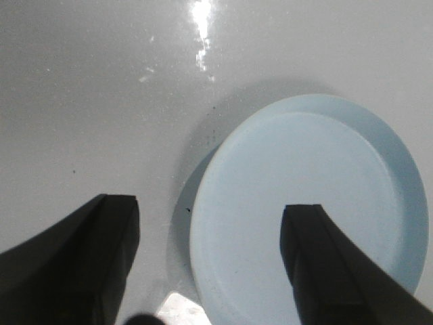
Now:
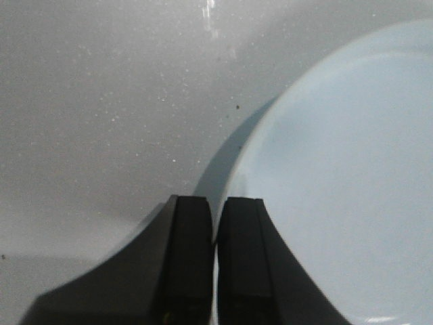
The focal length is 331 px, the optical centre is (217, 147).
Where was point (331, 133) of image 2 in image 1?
[267, 130]
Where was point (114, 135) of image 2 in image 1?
[144, 114]
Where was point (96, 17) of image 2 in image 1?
[143, 53]
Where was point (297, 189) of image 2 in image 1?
[245, 161]
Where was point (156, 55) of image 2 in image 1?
[172, 75]
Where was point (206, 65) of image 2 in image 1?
[197, 83]
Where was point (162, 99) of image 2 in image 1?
[172, 98]
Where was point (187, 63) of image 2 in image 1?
[187, 81]
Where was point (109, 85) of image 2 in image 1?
[145, 87]
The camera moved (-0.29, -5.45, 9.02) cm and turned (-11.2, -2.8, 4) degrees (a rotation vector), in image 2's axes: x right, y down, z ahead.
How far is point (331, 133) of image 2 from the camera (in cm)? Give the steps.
In image 1: (267, 130)
Lens distortion: small
Corrected for the turn = (267, 130) rotated by (11.2, 2.8, -4) degrees = (282, 59)
Parallax in y = 59 - 133 = -74 px
Pixels from centre = 59 - 147 = -88 px
Depth = (focal length × move down - pixels from centre × move ahead) / parallax = (331 × (-5.45) - (-88) × 9.02) / (-74) = (-1803.95 - (-793.76)) / (-74) = -1010.19 / (-74) = 13.7 cm
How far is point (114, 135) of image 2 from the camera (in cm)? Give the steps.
In image 1: (144, 114)
Lens distortion: small
Corrected for the turn = (144, 114) rotated by (11.2, 2.8, -4) degrees = (154, 52)
Parallax in y = 52 - 135 = -83 px
Pixels from centre = 52 - 147 = -95 px
Depth = (focal length × move down - pixels from centre × move ahead) / parallax = (331 × (-5.45) - (-95) × 9.02) / (-83) = (-1803.95 - (-856.9)) / (-83) = -947.05 / (-83) = 11.4 cm
